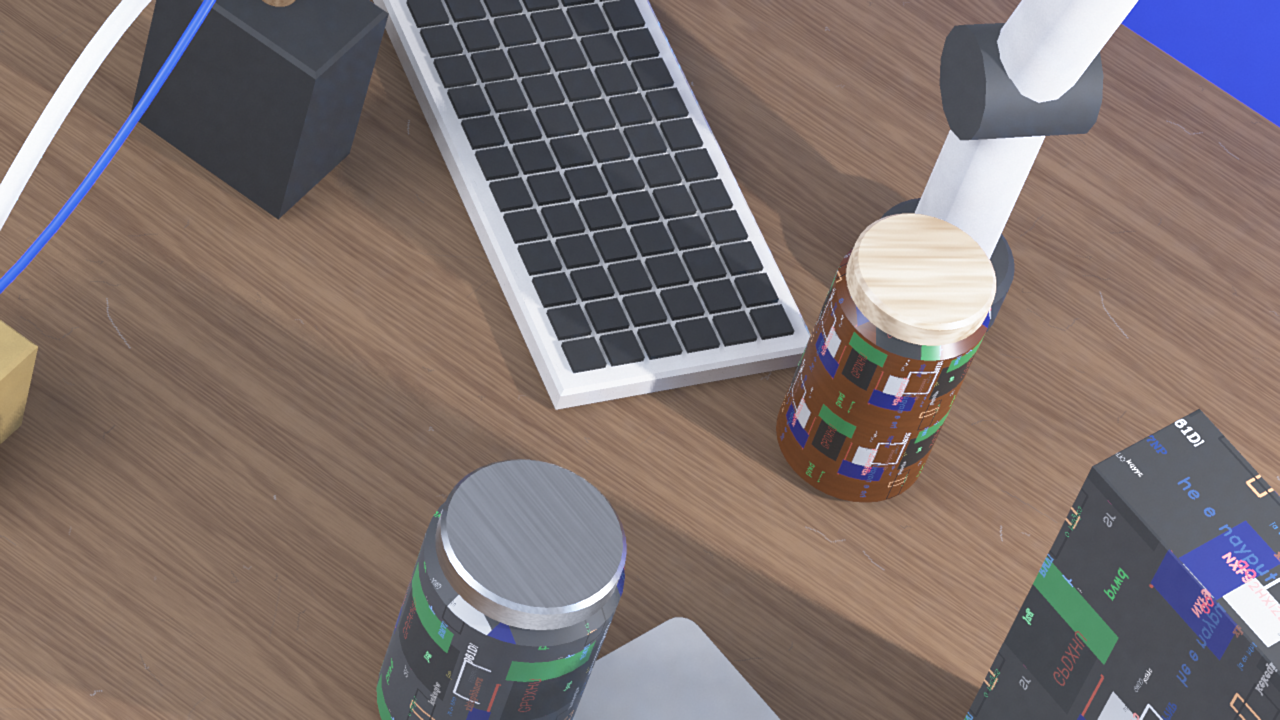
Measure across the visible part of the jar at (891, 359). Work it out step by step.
True span ≈ 6.9 cm
Edge pixels: (815, 325), (958, 390)
Span in pixels = √((958 - 815)² + (390 - 325)²) = 157 px
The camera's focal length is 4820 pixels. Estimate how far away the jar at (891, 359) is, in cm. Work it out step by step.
Distance from the camera = focal length · true span / span in pixels = 4820 · 6.9 / 157 = 211.8 cm
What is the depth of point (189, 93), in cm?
218.4
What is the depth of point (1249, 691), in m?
1.898
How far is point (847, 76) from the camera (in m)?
2.342
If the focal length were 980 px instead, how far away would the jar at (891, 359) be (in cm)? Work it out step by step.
Distance from the camera = focal length · true span / span in pixels = 980 · 6.9 / 157 = 43.1 cm
